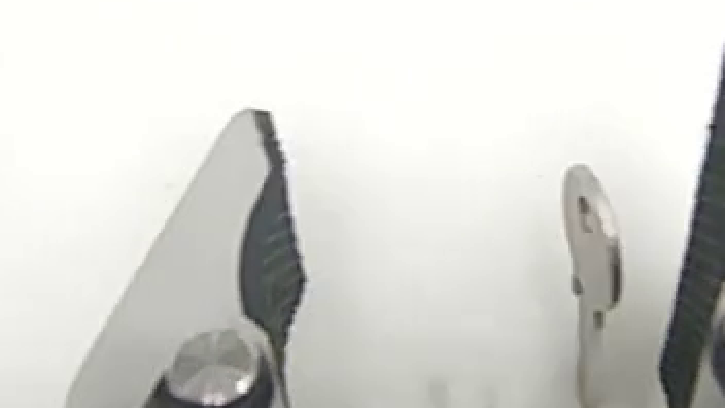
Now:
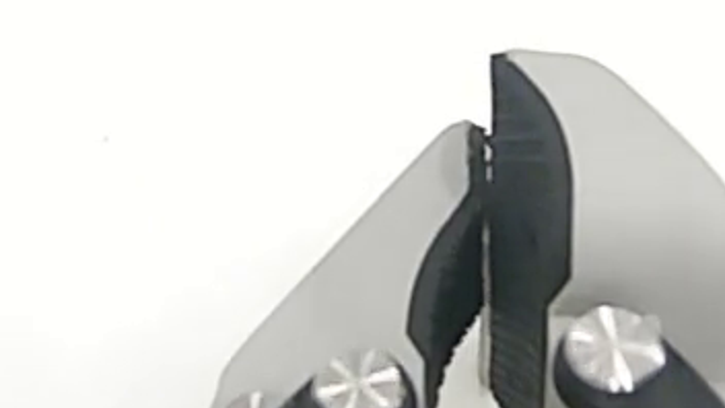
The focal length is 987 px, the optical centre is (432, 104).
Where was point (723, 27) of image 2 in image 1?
out of view
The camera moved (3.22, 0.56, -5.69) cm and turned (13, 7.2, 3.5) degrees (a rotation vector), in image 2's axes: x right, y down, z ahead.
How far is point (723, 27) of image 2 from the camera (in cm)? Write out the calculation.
In image 1: out of view, so can't triangulate
Depth ≈ 26.6 cm
